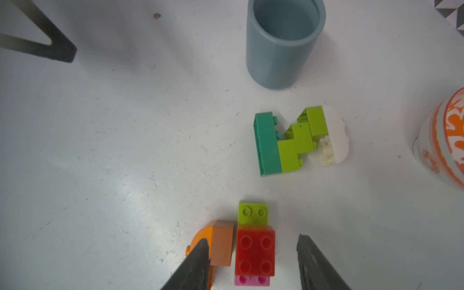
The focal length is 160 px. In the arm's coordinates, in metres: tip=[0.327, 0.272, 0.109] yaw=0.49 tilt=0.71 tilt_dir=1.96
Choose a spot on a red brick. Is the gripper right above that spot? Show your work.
Red brick: at (255, 251)
Spot straight below the gripper: (244, 230)
Offset right in the image ≈ 0.008 m
Offset up in the image ≈ -0.015 m
Image right, in the arm's axes = (cos(yaw), sin(yaw)) = (cos(0.49), sin(0.49)) = (0.882, 0.471)
Image up, in the arm's axes = (-sin(yaw), cos(yaw)) = (-0.471, 0.882)
Move = offset right · image right + offset up · image up = 0.008 · (0.882, 0.471) + (-0.015) · (-0.471, 0.882) = (0.014, -0.009) m
Target = tip + move = (0.327, 0.272) + (0.014, -0.009) = (0.341, 0.263) m
Distance to move = √(0.014² + (-0.009)²) = 0.017 m
Lined up (within 0.02 m)? 0.017 < 0.02, so yes
